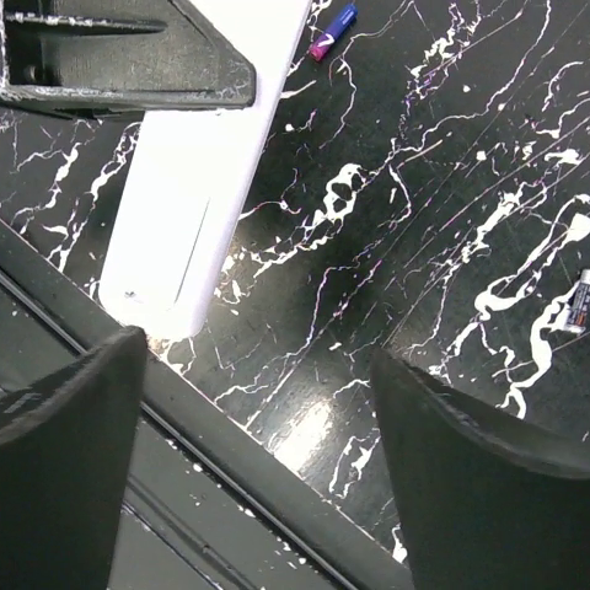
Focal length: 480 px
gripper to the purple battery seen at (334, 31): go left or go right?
With respect to the fingers, the purple battery seen at (334, 31) is located on the right.
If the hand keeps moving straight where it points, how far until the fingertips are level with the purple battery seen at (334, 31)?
The purple battery seen at (334, 31) lies ahead of the gripper tips, along the gripper axis, by 288 mm.
